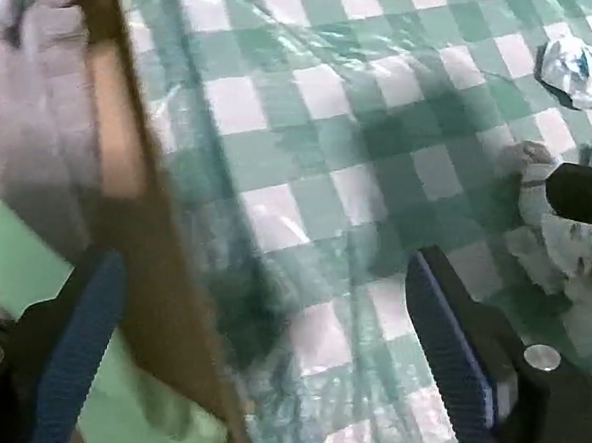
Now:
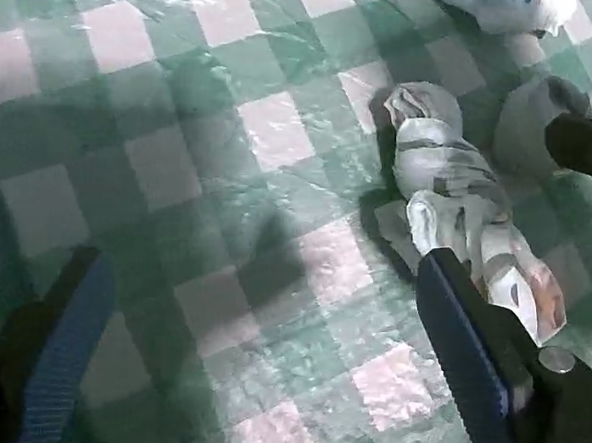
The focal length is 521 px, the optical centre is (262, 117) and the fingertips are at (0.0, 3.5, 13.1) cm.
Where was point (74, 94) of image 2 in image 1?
[293, 132]
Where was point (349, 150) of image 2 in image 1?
[485, 189]
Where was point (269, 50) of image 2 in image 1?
[430, 112]
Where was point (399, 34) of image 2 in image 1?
[516, 106]
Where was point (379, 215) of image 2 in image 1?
[508, 238]
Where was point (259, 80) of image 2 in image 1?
[424, 133]
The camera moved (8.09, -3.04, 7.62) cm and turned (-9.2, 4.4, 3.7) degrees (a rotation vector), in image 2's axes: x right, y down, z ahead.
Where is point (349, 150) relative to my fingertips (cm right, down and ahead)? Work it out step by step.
Match in image 1: (485, 189)
Lens distortion: too large to triangulate
Estimated depth ~ 25.9 cm
Right of the camera = (x - centre x) * depth / focal length = (349 - 262) * 25.9 / 521 = 4.3 cm
Down from the camera = (y - centre y) * depth / focal length = (150 - 117) * 25.9 / 521 = 1.6 cm
Offset = (right, down, depth) - fingertips = (4.3, 1.6, 25.9) - (0.0, 3.5, 13.1) = (4.3, -1.9, 12.8) cm
Between the fingers? no
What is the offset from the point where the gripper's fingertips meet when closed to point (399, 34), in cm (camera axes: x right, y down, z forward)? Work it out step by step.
Match in image 1: (516, 106)
Lens distortion: too large to triangulate
Estimated depth ~ 28.5 cm
Right of the camera ~ 7.7 cm
Down from the camera ~ -4.7 cm
Offset = (right, down, depth) - fingertips = (7.7, -4.7, 28.5) - (0.0, 3.5, 13.1) = (7.7, -8.2, 15.4) cm
Between the fingers? no
